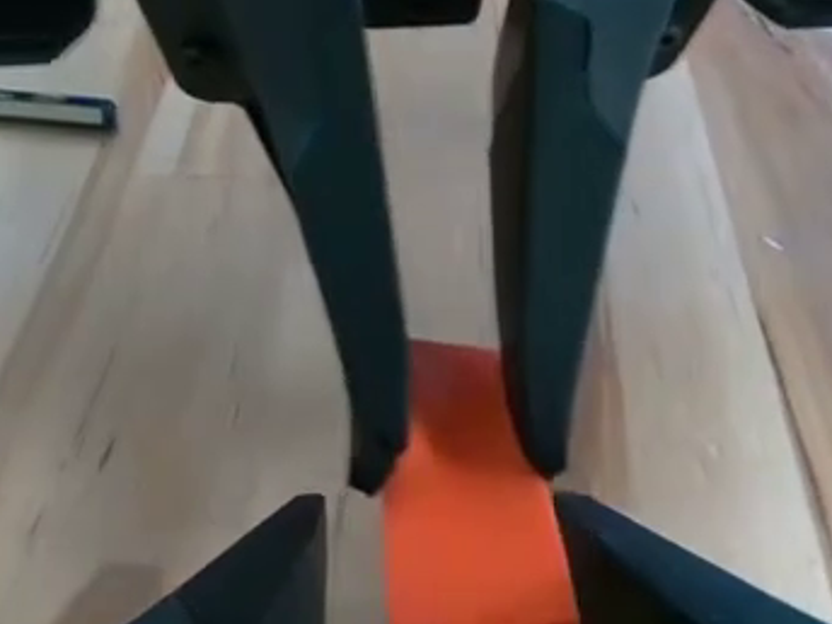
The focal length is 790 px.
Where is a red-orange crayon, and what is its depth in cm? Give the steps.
Position in the image: (480, 530)
Edges: (383, 500), (547, 486)
Size in pixels = sqrt((547 - 383)^2 + (500 - 486)^2) = 165 px
Real size: about 1.9 cm
Distance = focal length * real size / size in pixels = 790 * 1.9 / 165 = 9.1 cm
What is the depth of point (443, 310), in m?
0.15
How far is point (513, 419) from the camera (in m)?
0.10
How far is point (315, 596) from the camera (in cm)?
9.1
